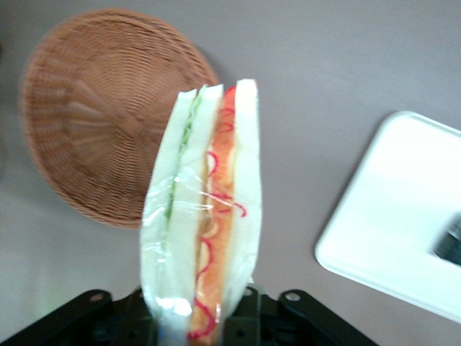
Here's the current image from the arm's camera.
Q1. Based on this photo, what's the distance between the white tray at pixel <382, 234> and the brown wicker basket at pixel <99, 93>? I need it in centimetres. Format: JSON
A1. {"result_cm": 47.6}

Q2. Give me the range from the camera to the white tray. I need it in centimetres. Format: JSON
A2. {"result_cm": 42.8}

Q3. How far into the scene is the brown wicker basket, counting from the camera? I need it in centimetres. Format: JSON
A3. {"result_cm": 40.7}

